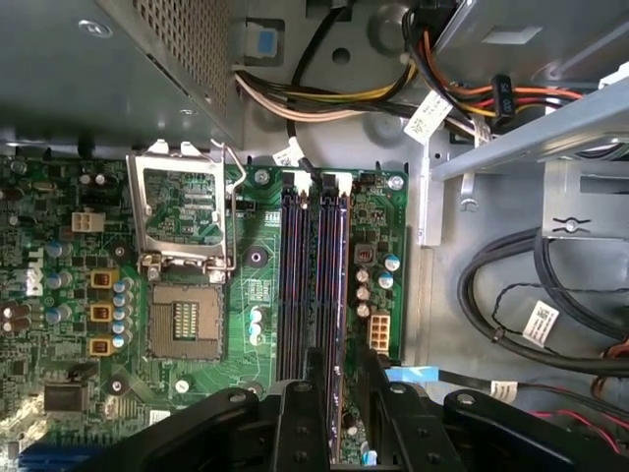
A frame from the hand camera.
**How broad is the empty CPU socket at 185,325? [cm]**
4.0 centimetres

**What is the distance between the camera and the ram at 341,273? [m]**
0.200 metres

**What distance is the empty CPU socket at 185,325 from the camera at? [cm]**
21.3 centimetres

